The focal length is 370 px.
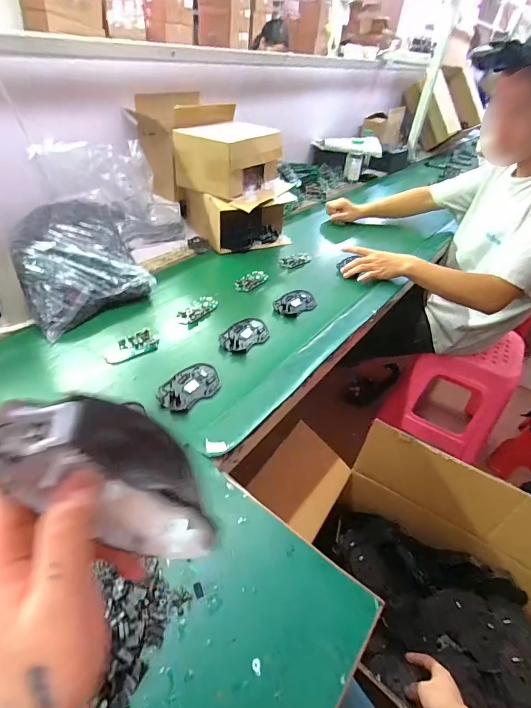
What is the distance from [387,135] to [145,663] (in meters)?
2.18

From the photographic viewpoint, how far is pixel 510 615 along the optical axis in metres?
0.77

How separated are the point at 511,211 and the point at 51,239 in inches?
42.16

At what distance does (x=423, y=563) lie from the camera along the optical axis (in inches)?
32.42

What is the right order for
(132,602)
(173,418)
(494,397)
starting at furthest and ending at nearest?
(494,397), (173,418), (132,602)

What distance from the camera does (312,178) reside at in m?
1.36

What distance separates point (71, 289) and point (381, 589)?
89.0 centimetres

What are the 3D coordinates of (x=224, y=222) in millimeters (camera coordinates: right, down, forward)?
(-101, -326, 928)

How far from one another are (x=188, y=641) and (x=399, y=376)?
4.088 ft

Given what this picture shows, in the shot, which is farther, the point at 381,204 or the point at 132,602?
the point at 381,204

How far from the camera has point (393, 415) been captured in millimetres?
1490

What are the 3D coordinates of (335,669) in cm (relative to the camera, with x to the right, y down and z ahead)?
(6.6, 30.0, 35.6)

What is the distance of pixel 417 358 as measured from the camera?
1.36 m

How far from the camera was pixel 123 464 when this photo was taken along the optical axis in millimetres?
150

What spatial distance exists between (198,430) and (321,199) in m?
1.11

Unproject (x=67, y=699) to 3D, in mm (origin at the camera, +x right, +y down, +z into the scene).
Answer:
(-82, 142, 154)

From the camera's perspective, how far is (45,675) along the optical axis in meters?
0.15

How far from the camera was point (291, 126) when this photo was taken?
5.102ft

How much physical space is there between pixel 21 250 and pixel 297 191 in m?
0.97

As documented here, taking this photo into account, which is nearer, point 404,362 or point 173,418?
point 173,418

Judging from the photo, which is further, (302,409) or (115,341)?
(302,409)

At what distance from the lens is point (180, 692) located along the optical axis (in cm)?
33.3

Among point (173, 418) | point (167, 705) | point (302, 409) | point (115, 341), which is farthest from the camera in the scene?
point (302, 409)
